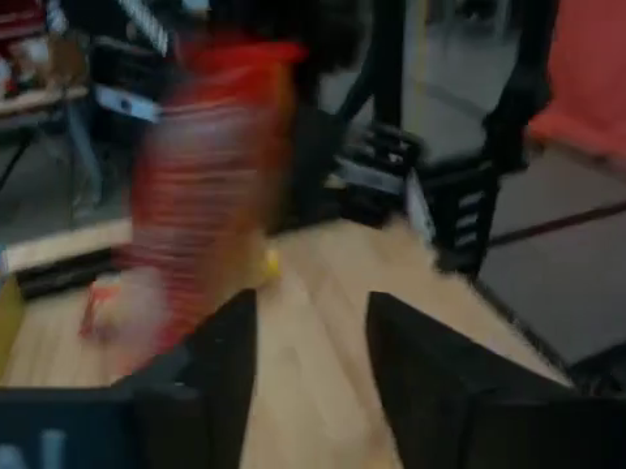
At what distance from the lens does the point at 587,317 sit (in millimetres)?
1656

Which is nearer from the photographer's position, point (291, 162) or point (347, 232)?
point (291, 162)

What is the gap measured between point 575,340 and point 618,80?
188.1 centimetres

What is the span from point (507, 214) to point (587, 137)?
112.2 centimetres

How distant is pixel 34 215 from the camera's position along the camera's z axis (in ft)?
8.475

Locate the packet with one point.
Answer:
[214, 171]

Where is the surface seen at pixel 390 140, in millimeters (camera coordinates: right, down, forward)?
(43, -53, 240)

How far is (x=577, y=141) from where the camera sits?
2950 millimetres

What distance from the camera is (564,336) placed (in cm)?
158.5

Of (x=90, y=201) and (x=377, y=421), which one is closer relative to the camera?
(x=377, y=421)

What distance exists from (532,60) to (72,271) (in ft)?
2.635

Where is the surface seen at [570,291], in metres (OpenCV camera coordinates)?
(1.035, 0.230, 1.774)

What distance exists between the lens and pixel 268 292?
58.6 centimetres

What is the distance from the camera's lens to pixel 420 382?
0.076 metres

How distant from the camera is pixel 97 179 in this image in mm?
2686

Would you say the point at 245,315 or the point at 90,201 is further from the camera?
the point at 90,201

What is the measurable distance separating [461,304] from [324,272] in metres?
0.186

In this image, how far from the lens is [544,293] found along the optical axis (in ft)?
5.801
